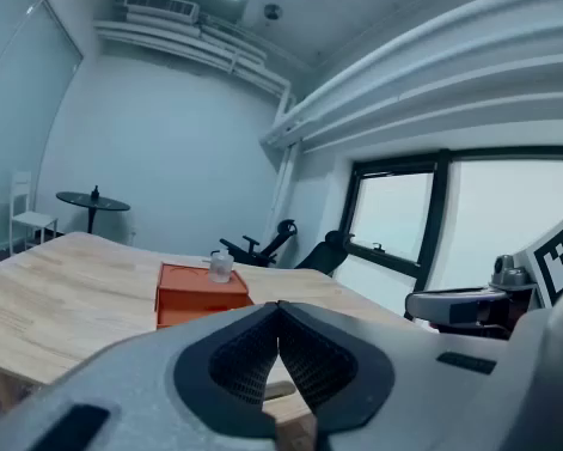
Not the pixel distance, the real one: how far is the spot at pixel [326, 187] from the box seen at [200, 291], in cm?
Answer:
162
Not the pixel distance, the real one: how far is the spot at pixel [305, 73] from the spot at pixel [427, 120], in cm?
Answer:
212
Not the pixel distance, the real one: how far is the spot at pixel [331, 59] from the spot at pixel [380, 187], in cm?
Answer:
185
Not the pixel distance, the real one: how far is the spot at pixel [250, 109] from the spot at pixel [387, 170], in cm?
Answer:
202
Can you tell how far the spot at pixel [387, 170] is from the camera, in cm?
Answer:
149
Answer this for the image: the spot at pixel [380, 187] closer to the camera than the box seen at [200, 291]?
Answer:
No
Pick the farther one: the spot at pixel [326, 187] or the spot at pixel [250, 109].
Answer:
spot at pixel [250, 109]
